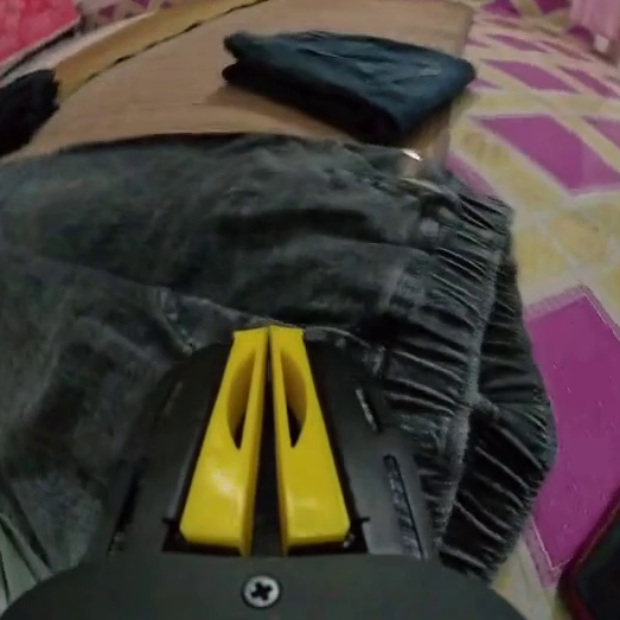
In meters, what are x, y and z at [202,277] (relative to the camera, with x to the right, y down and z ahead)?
(-0.091, -0.028, 0.277)

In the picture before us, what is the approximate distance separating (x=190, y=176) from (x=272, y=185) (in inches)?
4.87

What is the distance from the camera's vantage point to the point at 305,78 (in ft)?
1.458

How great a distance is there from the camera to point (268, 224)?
0.288m

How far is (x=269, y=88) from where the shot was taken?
19.80 inches

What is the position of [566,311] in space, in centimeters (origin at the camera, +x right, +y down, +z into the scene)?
(24.2, -0.3, 27.1)

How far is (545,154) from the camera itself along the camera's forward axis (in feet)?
1.342

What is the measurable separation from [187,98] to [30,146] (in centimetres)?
43.2

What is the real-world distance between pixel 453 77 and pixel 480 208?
0.320 metres

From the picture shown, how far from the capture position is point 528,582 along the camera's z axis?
158 mm

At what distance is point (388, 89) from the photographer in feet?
1.327

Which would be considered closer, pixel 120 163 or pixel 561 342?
pixel 561 342

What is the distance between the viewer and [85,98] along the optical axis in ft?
2.287

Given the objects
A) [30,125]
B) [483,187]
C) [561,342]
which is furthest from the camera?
[30,125]

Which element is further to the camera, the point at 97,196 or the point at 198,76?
the point at 198,76

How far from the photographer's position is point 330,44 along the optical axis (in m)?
0.544

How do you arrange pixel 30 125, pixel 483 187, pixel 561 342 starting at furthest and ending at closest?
pixel 30 125, pixel 483 187, pixel 561 342

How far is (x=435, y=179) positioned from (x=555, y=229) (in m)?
0.159

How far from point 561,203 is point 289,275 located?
0.358 metres

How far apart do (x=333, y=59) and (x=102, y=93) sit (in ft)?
2.160

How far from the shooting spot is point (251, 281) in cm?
26.5

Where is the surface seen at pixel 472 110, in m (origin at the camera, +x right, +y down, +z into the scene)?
(0.273, -0.328, 0.477)
